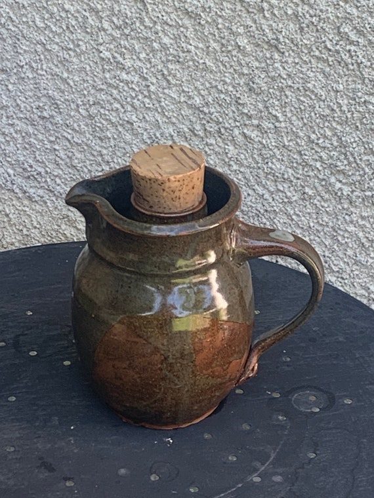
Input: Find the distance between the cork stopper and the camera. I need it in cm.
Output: 62.0 cm.
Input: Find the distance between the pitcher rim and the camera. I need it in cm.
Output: 60.8 cm.
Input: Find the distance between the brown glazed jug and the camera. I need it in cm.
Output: 62.4 cm.
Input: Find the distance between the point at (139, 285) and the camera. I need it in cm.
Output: 62.4 cm.
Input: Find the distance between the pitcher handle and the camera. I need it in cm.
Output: 64.2 cm.
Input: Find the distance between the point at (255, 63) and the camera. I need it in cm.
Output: 90.3 cm.
